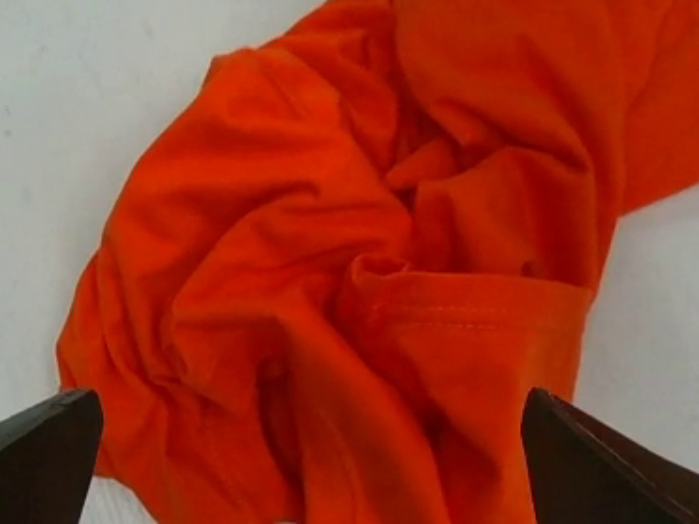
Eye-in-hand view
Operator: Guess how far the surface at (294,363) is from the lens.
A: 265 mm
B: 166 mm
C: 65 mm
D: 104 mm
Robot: A
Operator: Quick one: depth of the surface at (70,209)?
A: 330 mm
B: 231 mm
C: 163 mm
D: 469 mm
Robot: A
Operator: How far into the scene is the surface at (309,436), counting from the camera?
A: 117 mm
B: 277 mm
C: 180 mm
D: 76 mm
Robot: B
